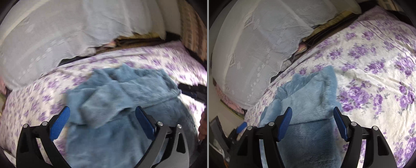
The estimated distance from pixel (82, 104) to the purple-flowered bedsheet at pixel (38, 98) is 0.28 metres.
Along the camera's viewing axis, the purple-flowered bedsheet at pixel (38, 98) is 0.30 metres out.
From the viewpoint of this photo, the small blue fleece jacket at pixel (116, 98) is 0.20 metres away.
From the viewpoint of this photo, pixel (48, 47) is 0.44 metres away.
